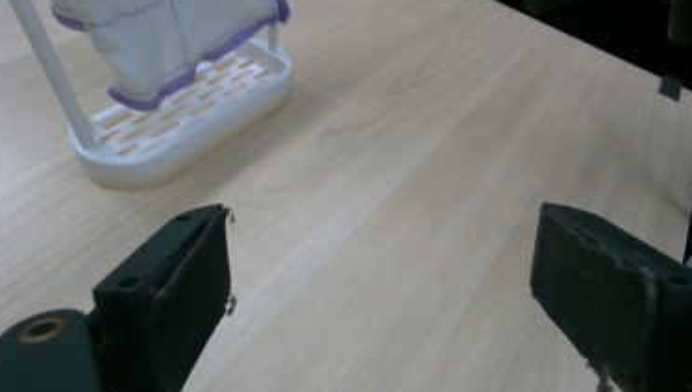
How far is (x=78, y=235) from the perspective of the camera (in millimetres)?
225

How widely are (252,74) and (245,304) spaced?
187 mm

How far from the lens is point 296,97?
0.33 m

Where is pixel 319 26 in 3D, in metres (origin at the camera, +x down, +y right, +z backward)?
(-0.170, -0.027, -0.404)

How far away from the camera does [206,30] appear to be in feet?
0.72

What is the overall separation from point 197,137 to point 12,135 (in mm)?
122

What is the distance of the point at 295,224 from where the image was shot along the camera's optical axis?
0.25 meters

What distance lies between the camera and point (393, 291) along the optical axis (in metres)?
0.23

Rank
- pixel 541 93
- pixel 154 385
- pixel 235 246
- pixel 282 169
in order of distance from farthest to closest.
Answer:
1. pixel 541 93
2. pixel 282 169
3. pixel 235 246
4. pixel 154 385

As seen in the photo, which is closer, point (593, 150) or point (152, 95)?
point (152, 95)

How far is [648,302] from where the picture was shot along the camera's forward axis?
0.06 m

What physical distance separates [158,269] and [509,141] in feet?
1.06

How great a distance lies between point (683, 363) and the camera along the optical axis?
64 millimetres

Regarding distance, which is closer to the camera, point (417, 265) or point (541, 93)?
point (417, 265)

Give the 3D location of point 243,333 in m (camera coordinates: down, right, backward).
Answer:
(0.071, -0.053, -0.206)

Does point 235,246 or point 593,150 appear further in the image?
point 593,150

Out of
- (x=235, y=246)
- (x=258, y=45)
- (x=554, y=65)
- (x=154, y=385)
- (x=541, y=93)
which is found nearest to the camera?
(x=154, y=385)

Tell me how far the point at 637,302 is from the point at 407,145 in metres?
0.26

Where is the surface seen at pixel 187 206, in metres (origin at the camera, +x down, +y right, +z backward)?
(0.006, -0.097, -0.248)

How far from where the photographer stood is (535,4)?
177mm

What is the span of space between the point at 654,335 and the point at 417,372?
0.16 m

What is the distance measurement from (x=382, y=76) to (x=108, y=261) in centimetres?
26.3

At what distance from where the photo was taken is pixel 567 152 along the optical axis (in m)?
0.34
